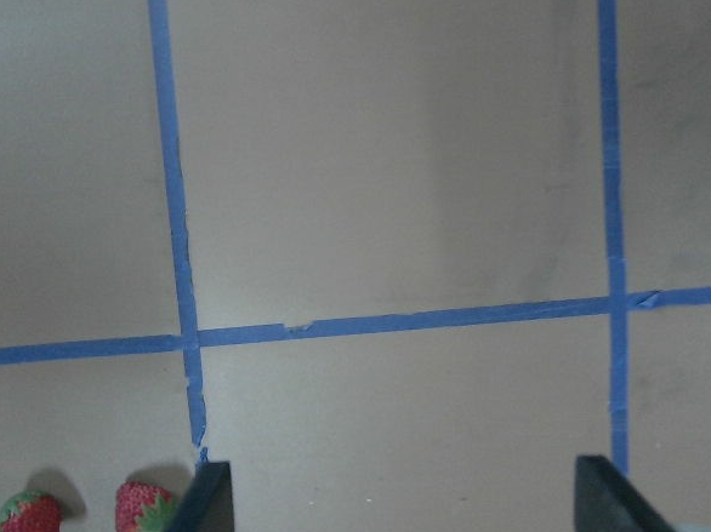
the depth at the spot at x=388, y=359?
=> The camera sees the spot at x=388, y=359 at a depth of 12.7 in.
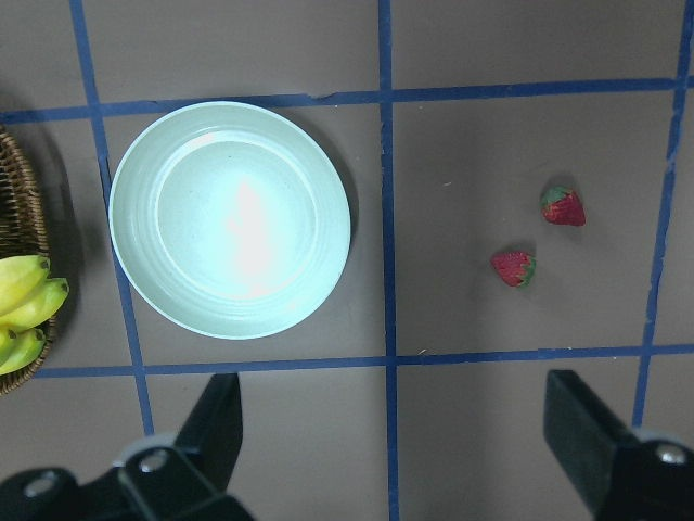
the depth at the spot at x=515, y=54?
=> The camera sees the spot at x=515, y=54 at a depth of 15.9 in.
